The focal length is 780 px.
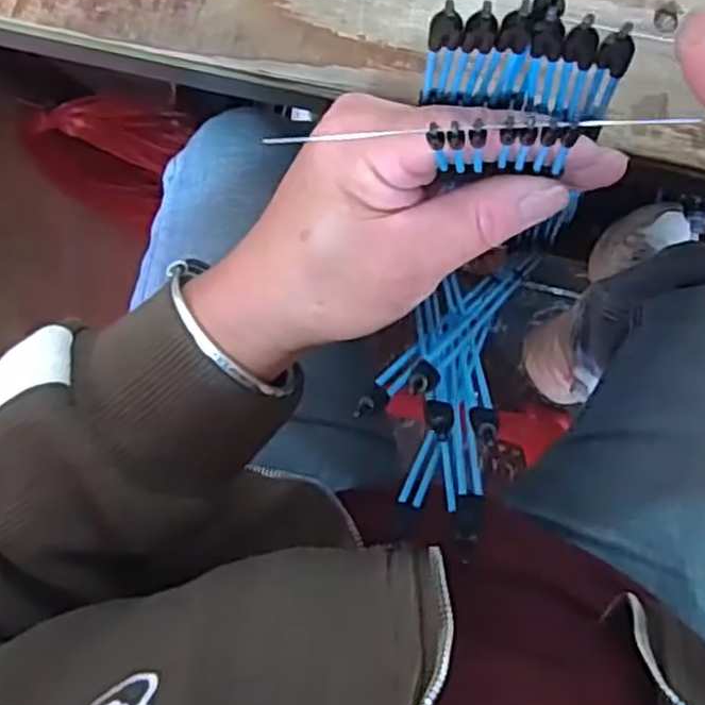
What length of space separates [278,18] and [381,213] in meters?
0.124

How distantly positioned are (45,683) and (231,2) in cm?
23.4

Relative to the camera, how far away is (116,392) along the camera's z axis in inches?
10.60

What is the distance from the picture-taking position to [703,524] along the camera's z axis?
406 mm

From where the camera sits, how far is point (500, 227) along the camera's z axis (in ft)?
0.742

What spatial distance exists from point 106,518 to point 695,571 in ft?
0.955

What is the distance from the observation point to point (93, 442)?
256 millimetres

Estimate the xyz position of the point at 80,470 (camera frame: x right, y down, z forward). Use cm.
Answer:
(-8.2, 3.3, 25.7)

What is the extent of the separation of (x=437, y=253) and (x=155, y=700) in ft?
0.417

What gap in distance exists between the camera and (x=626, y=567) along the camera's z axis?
420 millimetres

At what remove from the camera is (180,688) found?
0.634 feet

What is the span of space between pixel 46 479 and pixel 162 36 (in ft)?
0.557

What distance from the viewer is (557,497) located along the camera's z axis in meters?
0.470

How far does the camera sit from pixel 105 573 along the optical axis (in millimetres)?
281

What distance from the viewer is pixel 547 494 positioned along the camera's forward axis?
1.570 ft

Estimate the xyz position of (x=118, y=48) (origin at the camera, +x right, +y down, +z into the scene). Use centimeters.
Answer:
(-9.6, -12.5, 30.5)

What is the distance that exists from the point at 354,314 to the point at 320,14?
0.136 metres

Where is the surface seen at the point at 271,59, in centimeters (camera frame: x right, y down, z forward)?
(-3.3, -11.9, 29.7)
